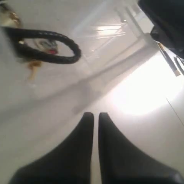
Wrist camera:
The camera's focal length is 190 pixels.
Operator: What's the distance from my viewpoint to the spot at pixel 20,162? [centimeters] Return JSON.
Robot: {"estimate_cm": 26.5}
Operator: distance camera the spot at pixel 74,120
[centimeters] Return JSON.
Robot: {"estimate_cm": 36.2}
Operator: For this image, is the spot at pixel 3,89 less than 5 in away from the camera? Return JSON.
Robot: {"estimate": false}
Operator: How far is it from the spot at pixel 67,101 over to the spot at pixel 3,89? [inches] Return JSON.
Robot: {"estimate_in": 4.6}
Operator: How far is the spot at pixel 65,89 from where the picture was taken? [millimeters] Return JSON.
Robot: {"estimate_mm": 383}
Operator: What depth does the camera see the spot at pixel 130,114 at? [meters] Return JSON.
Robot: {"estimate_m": 0.507}
